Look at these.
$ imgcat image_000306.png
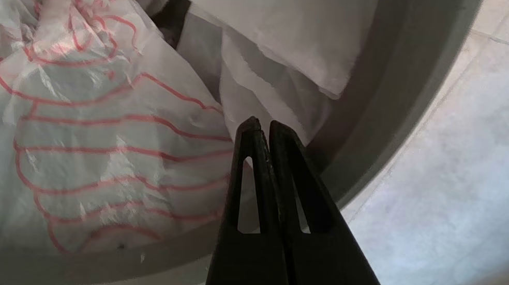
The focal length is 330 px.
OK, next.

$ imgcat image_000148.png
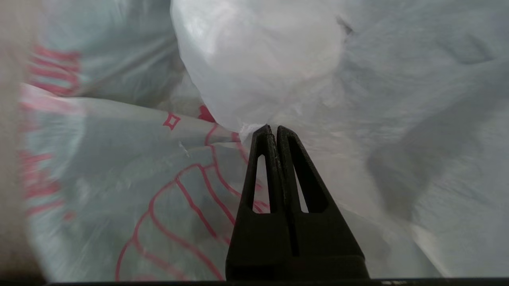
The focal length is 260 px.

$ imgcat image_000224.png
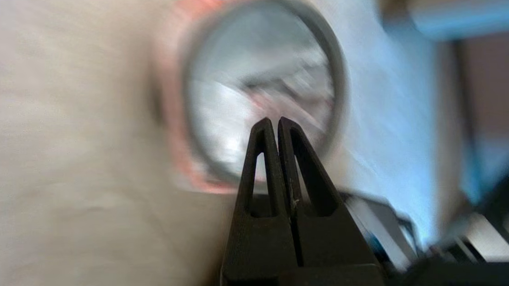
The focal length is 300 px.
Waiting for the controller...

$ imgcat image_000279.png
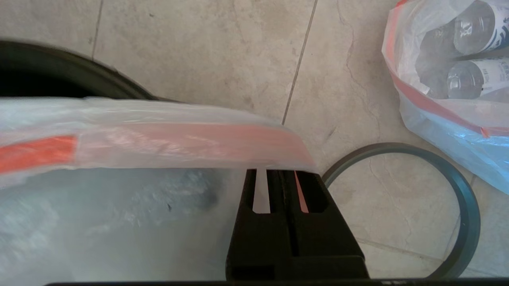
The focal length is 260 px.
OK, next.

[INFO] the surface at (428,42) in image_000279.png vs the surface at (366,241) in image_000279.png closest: surface at (428,42) in image_000279.png
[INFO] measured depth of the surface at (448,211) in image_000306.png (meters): 0.594
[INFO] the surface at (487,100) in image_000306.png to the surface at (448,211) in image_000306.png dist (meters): 0.233
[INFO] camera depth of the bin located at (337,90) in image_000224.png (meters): 0.440
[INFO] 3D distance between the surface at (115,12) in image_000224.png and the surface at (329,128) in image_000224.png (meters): 0.412
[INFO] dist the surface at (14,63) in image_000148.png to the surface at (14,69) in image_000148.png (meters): 0.008
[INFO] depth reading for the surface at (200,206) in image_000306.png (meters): 0.165
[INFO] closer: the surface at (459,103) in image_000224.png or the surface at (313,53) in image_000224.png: surface at (313,53) in image_000224.png
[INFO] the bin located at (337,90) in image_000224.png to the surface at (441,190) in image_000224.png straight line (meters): 1.054
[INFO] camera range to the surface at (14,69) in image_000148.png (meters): 0.379
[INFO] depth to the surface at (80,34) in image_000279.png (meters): 0.389
